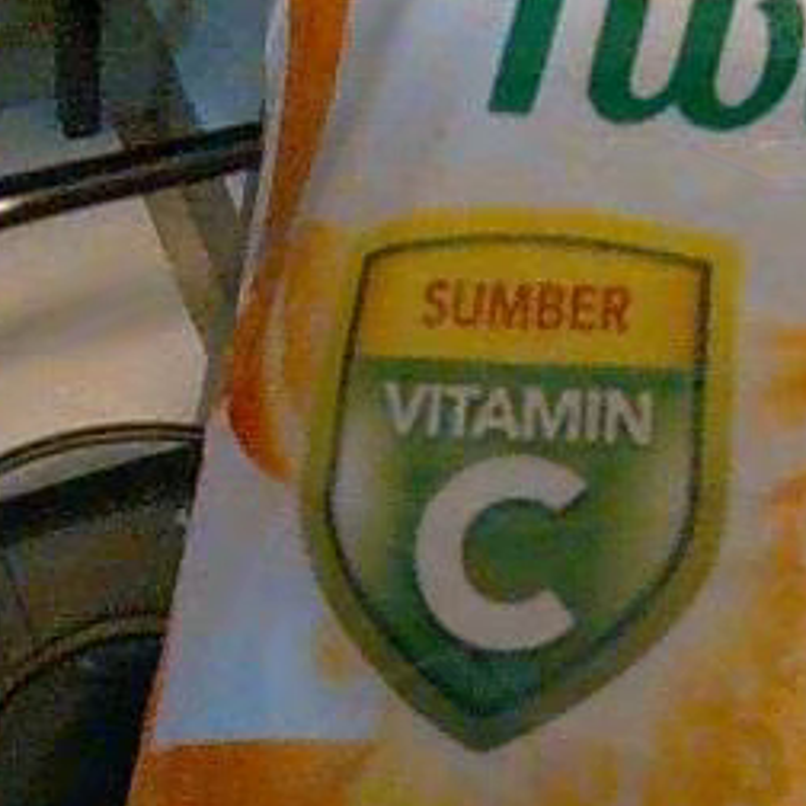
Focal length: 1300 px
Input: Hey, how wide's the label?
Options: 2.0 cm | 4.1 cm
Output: 2.0 cm
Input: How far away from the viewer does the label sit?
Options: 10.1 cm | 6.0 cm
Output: 6.0 cm
